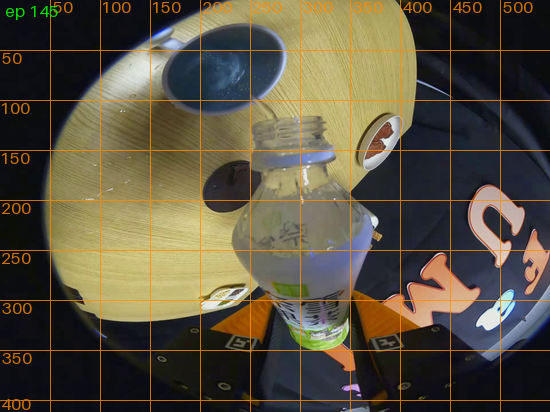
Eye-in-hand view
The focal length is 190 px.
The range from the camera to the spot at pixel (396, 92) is 325 mm.
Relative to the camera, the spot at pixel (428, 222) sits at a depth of 449 mm.
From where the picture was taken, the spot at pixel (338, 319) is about 98 mm away.
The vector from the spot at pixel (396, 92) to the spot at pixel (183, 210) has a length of 566 mm.
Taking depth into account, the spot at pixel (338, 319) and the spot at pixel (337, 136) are 383 mm apart.
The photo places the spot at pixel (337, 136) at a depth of 363 mm.
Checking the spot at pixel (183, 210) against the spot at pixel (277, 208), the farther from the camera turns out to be the spot at pixel (183, 210).
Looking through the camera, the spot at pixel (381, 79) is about 264 mm away.
